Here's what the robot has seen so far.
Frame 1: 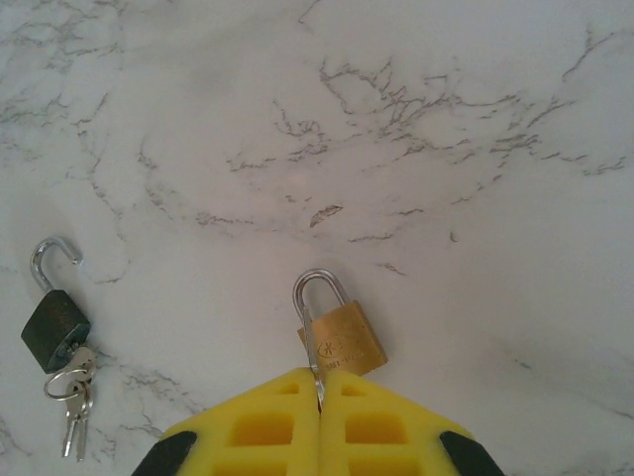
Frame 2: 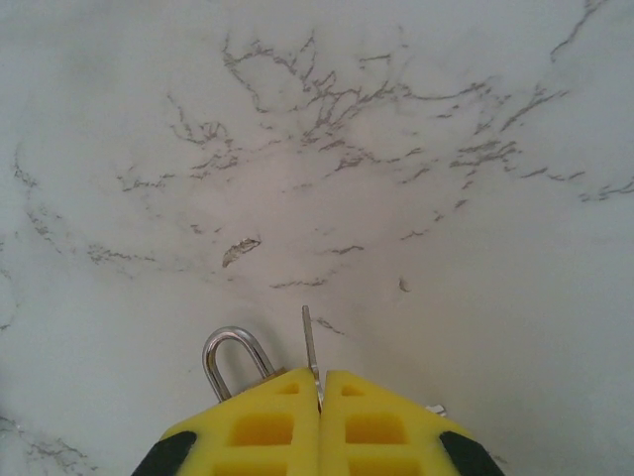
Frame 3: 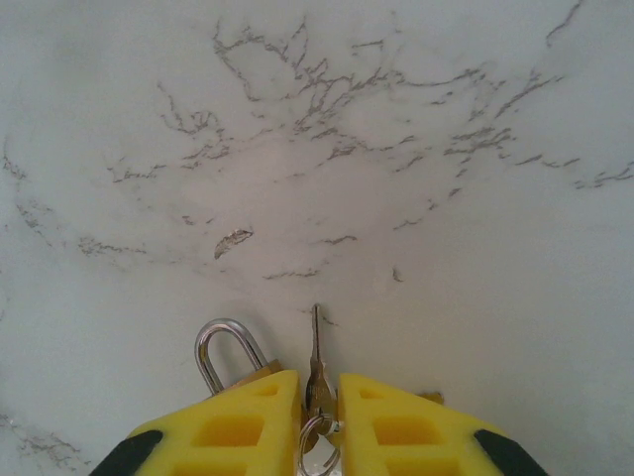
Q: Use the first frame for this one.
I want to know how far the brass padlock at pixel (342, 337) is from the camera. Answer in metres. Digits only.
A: 0.136
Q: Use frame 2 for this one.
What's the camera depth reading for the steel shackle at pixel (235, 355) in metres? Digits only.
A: 0.118
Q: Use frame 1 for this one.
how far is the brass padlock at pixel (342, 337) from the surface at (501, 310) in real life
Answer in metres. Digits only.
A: 0.054
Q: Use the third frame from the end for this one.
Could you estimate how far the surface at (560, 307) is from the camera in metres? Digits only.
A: 0.120
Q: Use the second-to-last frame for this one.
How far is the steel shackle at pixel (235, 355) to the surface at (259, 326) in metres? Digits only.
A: 0.013
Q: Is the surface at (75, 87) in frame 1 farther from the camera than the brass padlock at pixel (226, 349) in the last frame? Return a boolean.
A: true
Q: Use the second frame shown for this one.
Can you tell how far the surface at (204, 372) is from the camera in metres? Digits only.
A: 0.122
